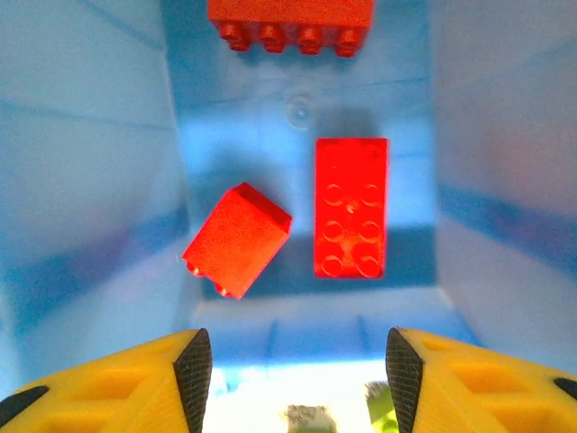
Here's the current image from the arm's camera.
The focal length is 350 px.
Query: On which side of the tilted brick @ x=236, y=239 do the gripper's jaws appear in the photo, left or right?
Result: right
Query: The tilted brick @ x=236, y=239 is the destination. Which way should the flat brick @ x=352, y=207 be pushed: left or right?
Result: left
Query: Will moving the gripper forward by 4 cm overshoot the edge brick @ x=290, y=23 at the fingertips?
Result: no
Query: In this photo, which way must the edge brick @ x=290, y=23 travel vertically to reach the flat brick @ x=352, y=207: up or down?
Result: down
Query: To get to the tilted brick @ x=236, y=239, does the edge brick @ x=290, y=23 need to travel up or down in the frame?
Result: down
